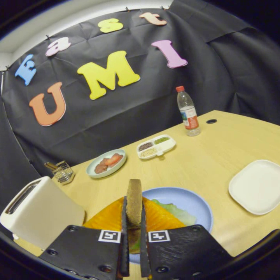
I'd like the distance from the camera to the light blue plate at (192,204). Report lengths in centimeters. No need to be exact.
Roughly 19 cm
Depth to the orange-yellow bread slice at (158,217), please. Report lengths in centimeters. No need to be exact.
Roughly 9 cm
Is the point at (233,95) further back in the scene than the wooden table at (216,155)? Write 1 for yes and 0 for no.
1
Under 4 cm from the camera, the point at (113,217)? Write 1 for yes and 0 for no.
0
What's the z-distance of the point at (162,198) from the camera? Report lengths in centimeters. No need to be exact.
Roughly 24 cm
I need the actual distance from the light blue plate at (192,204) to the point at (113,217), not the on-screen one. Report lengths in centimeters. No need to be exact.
Roughly 17 cm
